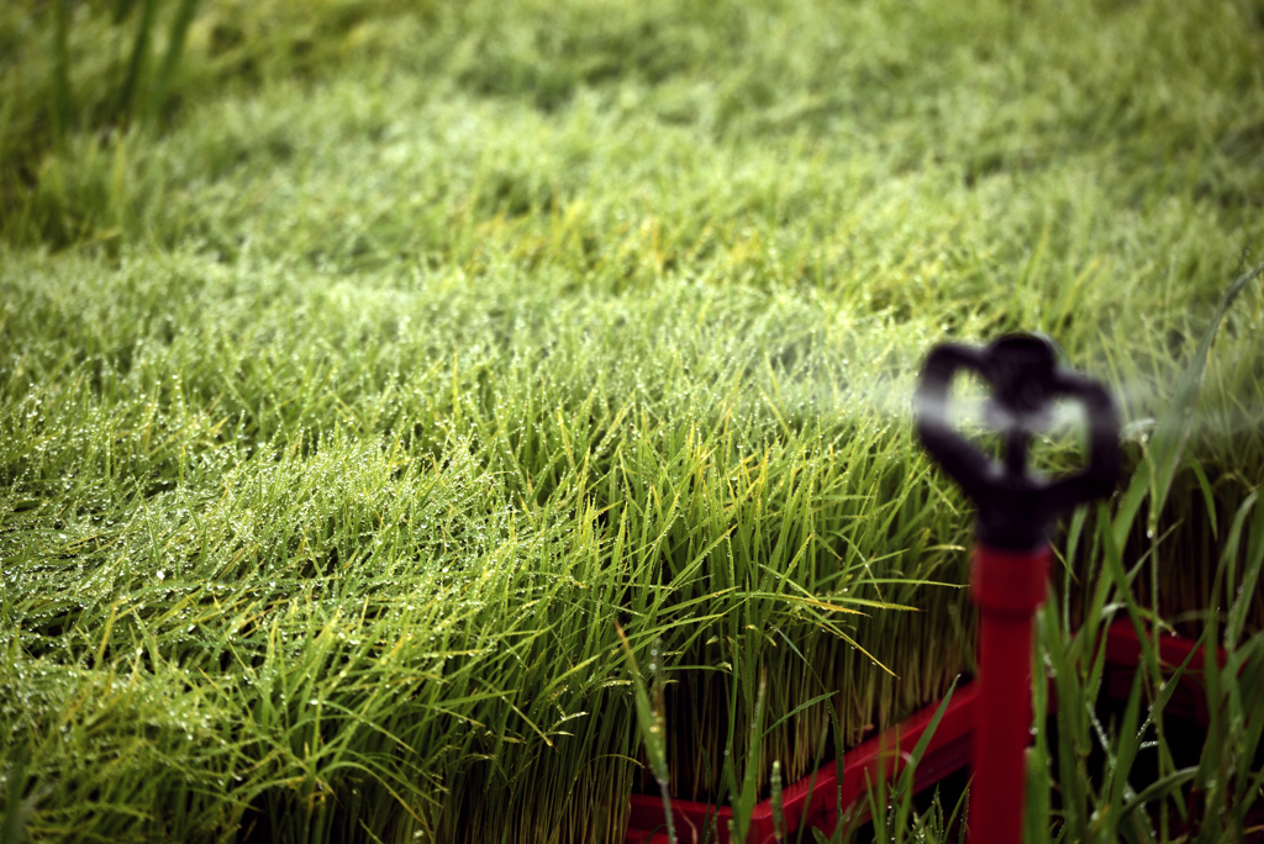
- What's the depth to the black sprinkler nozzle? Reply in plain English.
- Around 428 mm.
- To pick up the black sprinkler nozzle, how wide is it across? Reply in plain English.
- 56 mm, roughly.
